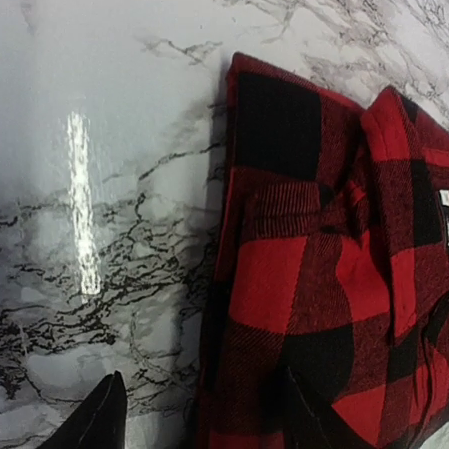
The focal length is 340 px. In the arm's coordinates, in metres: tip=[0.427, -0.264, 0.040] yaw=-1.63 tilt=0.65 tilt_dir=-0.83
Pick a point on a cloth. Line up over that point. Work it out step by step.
Cloth: at (339, 333)
Going straight down, the gripper lands at: (166, 358)
Offset right in the image ~ 0.053 m
Offset up in the image ~ 0.009 m
Image right, in the arm's axes = (cos(yaw), sin(yaw)) = (cos(-1.63), sin(-1.63)) = (-0.059, -0.998)
Image up, in the arm's axes = (-sin(yaw), cos(yaw)) = (0.998, -0.059)
Move = offset right * image right + offset up * image up = 0.053 * (-0.059, -0.998) + 0.009 * (0.998, -0.059) = (0.006, -0.053) m
Target = tip + move = (0.427, -0.264) + (0.006, -0.053) = (0.433, -0.317) m
Length of the move = sqrt(0.006**2 + (-0.053)**2) = 0.053 m
Already lined up (within 0.02 m)? 0.053 >= 0.02, so no
